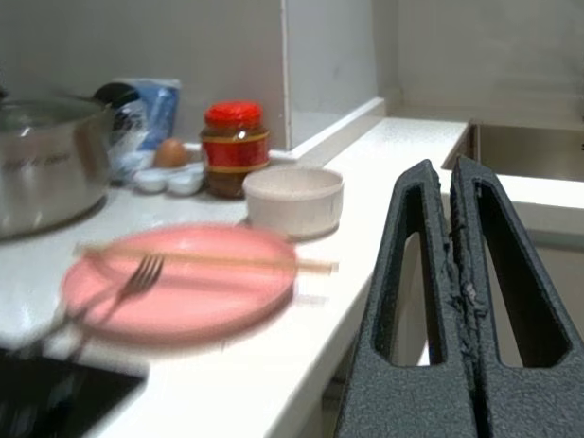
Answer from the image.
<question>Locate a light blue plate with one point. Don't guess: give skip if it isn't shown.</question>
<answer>skip</answer>
<question>need distance the surface at 40,79 to the surface at 560,117
Round it. Reply in plain English.</question>
<answer>100 centimeters</answer>
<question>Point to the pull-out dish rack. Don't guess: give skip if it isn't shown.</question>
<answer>skip</answer>
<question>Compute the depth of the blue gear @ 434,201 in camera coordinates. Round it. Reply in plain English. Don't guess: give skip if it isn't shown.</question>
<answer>skip</answer>
<question>Guess how far the plate @ 180,280 is from the lens. Round it. Reply in plain English. Don't guess: give skip if it isn't shown.</question>
<answer>Its depth is about 60 centimeters.</answer>
